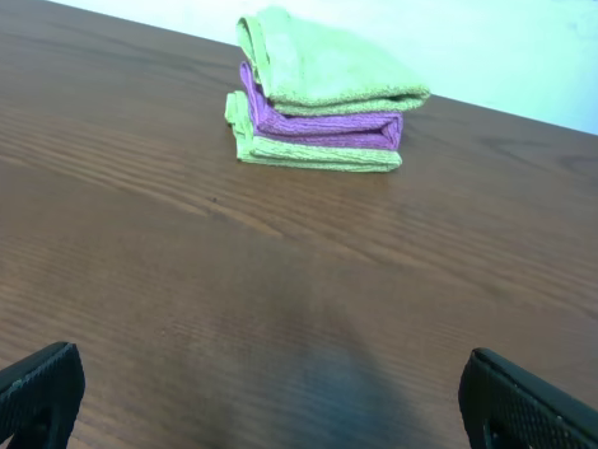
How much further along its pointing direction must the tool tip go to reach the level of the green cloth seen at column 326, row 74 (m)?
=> The green cloth seen at column 326, row 74 is 0.300 m ahead.
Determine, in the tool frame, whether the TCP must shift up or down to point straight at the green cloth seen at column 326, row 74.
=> Shift up.
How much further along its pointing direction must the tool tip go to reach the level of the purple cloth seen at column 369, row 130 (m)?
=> The purple cloth seen at column 369, row 130 is 0.303 m ahead.
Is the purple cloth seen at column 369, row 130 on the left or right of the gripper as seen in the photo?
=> That's right.
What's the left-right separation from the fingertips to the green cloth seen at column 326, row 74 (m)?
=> My estimate is 0.049 m to the right.
